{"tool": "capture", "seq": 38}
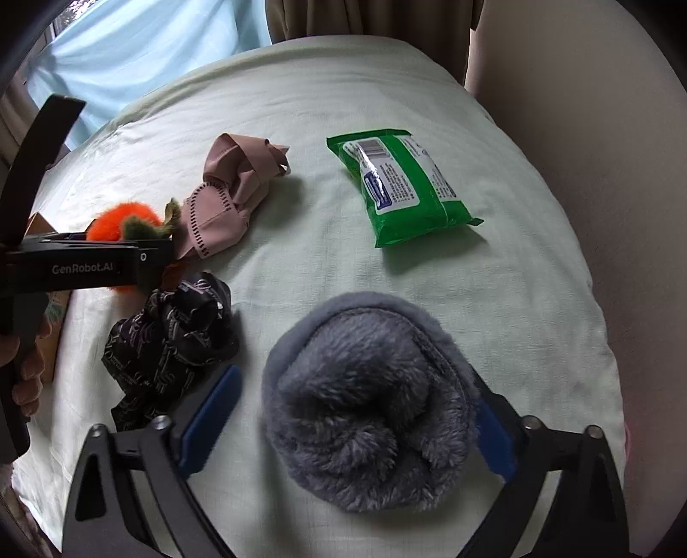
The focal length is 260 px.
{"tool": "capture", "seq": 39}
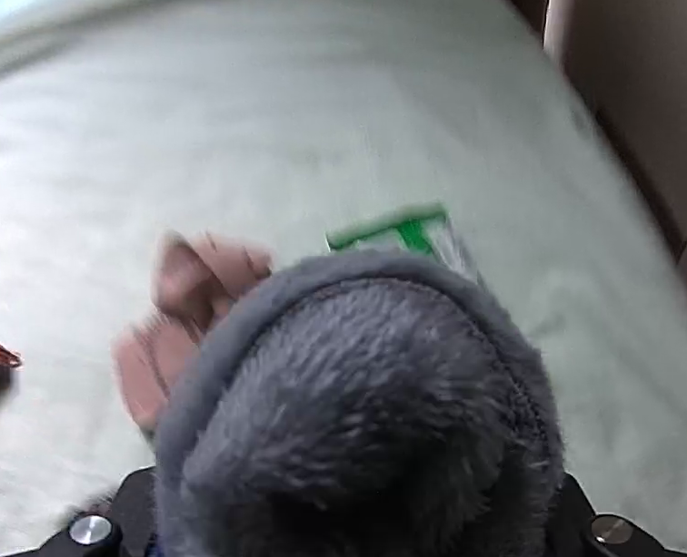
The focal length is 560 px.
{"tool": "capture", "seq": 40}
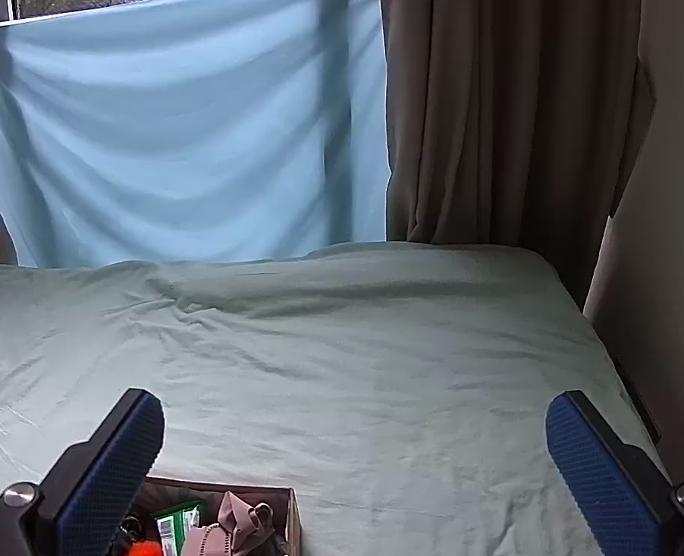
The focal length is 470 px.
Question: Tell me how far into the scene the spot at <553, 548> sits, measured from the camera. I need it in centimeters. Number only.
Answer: 48.6

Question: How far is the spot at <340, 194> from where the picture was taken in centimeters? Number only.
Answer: 120.7

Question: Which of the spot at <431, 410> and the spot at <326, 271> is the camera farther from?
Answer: spot at <326, 271>

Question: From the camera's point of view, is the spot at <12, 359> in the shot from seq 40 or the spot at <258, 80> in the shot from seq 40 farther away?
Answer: spot at <258, 80> in the shot from seq 40

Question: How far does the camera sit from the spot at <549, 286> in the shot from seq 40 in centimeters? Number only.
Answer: 87.6

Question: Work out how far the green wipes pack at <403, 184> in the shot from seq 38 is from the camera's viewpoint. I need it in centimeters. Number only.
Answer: 15.5

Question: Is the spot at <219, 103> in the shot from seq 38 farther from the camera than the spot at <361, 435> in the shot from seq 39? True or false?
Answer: true

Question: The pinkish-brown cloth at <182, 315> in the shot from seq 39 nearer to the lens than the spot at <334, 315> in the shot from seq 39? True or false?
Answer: false

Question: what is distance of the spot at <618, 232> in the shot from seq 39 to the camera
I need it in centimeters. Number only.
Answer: 33.4

